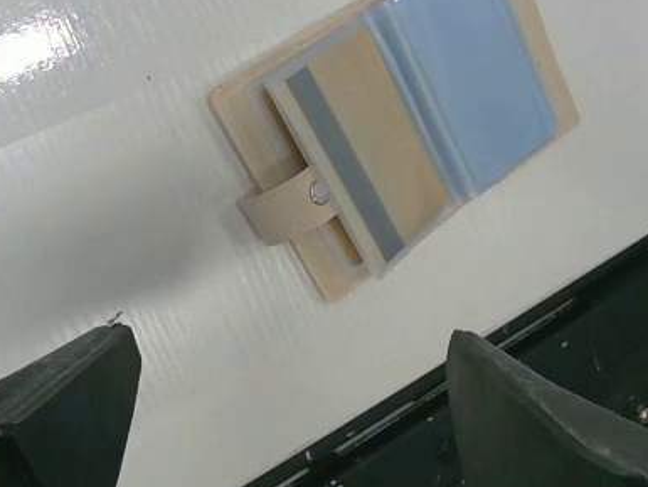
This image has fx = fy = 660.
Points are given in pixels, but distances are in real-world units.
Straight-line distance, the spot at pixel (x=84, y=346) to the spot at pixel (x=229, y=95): 6 inches.
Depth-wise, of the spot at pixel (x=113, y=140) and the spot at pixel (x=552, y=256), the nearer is the spot at pixel (x=113, y=140).
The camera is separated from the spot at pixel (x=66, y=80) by 9 inches.
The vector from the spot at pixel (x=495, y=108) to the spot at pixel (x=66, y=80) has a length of 7 inches.
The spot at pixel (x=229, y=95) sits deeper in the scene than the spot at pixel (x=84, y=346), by 5 inches.
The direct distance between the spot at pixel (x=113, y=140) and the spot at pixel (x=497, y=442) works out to 8 inches.
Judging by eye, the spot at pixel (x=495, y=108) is 12 inches from the camera.
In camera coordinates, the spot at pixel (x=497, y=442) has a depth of 4 inches.
